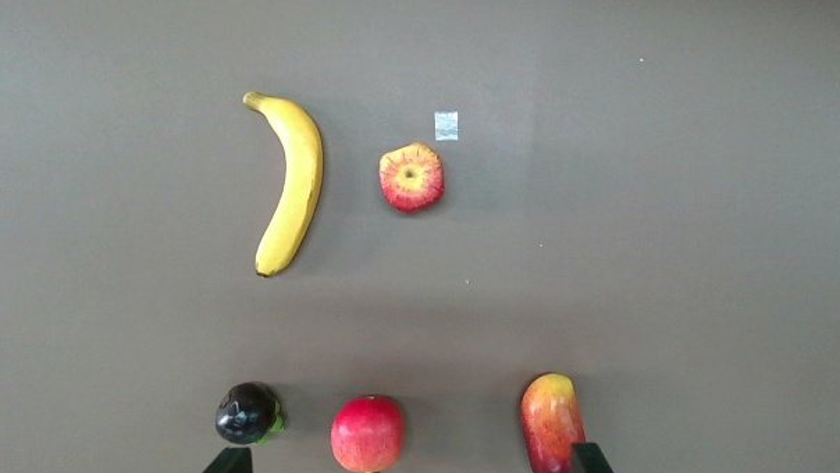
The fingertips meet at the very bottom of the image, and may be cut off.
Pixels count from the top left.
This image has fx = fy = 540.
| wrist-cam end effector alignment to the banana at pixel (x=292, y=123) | 15 centimetres to the left and 16 centimetres up |
